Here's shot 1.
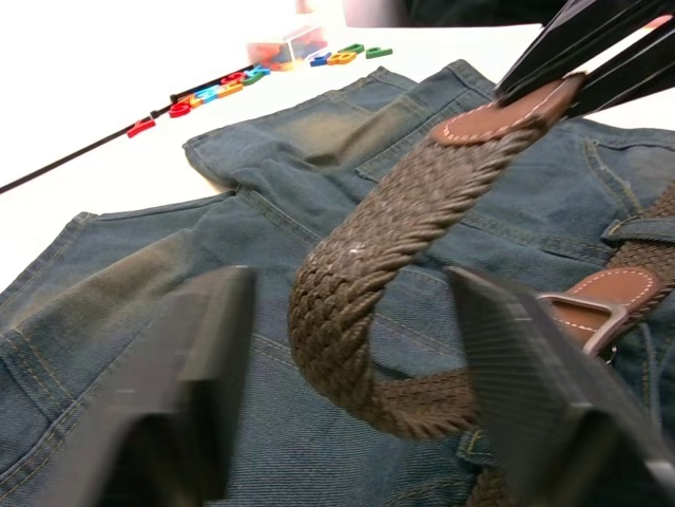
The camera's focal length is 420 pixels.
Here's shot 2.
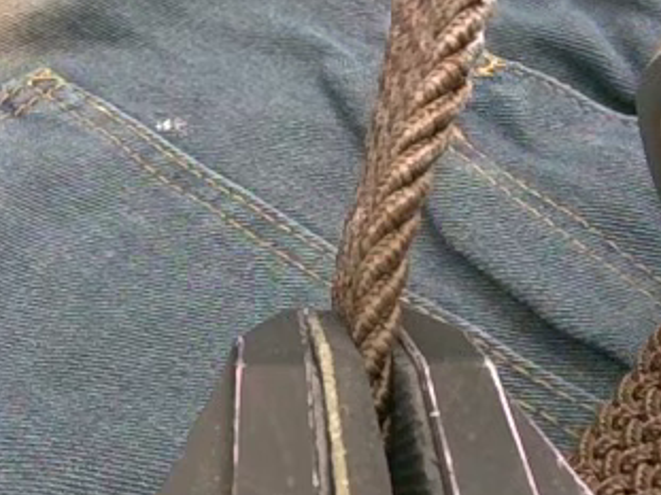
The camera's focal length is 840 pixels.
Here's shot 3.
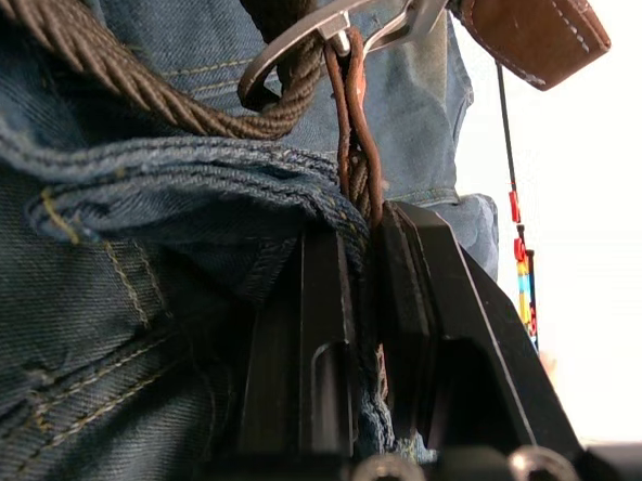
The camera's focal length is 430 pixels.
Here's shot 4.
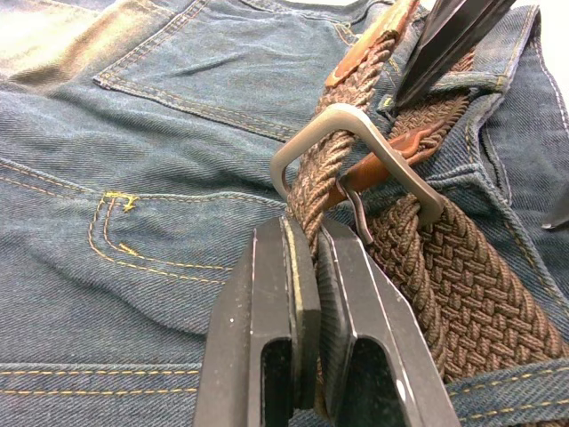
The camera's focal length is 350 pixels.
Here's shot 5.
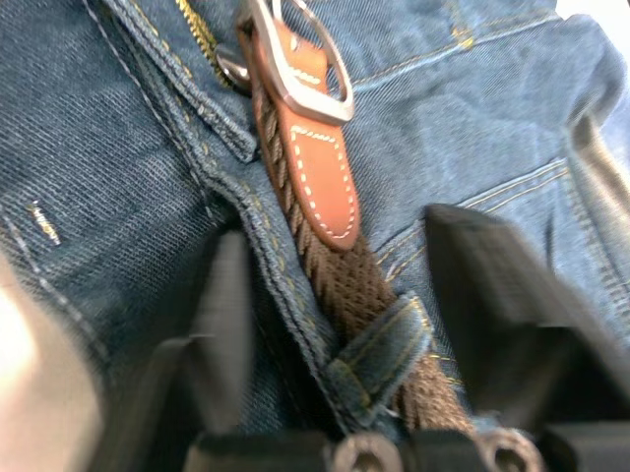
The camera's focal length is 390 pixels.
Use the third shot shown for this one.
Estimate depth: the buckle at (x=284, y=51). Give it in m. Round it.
0.08 meters
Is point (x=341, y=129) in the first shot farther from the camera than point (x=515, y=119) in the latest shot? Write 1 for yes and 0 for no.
1
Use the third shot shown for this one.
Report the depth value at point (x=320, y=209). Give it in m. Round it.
0.08 meters
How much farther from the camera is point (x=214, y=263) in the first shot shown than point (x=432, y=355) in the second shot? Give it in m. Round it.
0.23 meters
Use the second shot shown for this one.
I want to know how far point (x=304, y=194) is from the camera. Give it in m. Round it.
0.19 meters
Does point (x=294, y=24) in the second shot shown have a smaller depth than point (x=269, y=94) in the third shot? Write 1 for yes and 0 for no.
0
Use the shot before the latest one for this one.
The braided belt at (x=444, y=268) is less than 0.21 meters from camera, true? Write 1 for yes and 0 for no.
1
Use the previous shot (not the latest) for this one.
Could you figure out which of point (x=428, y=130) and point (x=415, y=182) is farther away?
point (x=428, y=130)
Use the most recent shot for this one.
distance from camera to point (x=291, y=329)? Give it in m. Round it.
0.08 meters
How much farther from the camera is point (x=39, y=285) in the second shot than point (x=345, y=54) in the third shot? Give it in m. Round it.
0.09 meters
